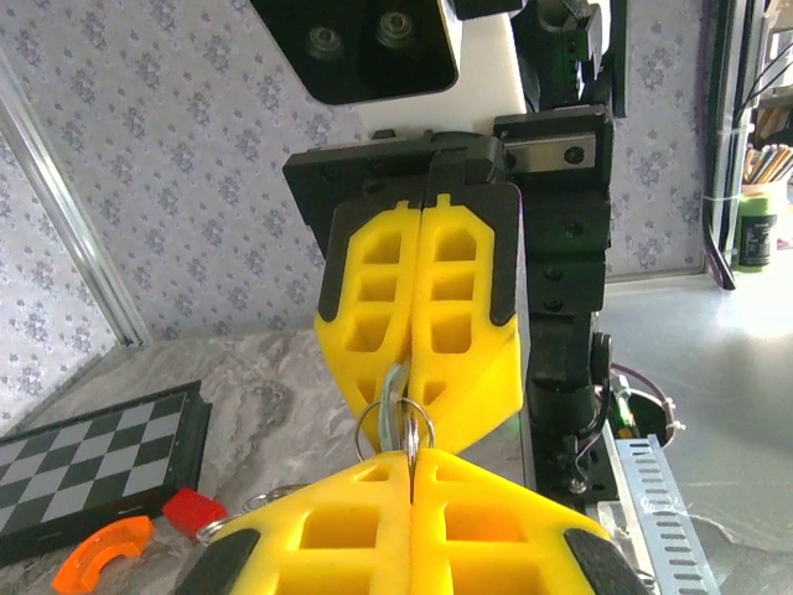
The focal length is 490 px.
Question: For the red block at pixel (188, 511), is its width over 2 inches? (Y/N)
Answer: N.

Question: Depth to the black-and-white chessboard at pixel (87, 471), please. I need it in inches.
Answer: 20.8 inches.

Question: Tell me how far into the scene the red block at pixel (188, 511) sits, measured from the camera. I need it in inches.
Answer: 18.4 inches.

